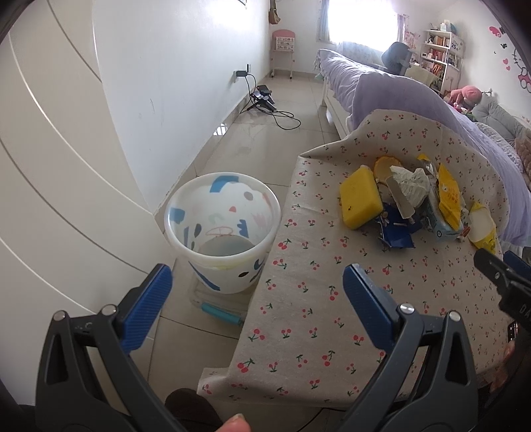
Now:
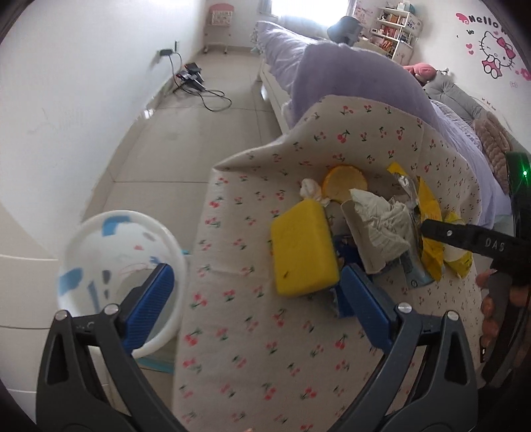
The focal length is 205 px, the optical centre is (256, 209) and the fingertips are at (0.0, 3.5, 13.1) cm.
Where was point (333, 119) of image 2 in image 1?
[378, 124]
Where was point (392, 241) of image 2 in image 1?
[414, 186]
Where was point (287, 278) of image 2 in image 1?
[350, 210]
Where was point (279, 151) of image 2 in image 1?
[345, 145]
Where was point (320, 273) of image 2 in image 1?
[370, 200]
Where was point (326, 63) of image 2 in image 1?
[373, 88]
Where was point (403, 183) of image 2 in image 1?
[428, 167]
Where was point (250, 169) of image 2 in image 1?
[325, 158]
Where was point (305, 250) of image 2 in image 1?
[361, 193]
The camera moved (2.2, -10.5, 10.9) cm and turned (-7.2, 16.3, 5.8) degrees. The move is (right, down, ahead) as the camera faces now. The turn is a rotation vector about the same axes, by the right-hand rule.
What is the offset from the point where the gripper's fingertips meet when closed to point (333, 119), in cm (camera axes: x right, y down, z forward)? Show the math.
In image 1: (378, 124)
Lens distortion: too large to triangulate
Depth ≈ 22.0 cm
Right of the camera ≈ 9.3 cm
Down from the camera ≈ -10.9 cm
From the fingertips = (right, down, depth) − fingertips = (9.3, -10.9, 22.0) − (0.0, 3.5, 13.1) = (9.3, -14.4, 8.9) cm
Between the fingers? no
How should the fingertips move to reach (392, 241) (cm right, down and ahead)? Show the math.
In image 1: (414, 186)
Lens distortion: too large to triangulate
Depth ≈ 15.1 cm
Right of the camera ≈ 12.1 cm
Down from the camera ≈ 2.8 cm
From the fingertips = (right, down, depth) − fingertips = (12.1, 2.8, 15.1) − (0.0, 3.5, 13.1) = (12.1, -0.7, 2.0) cm
Between the fingers? no
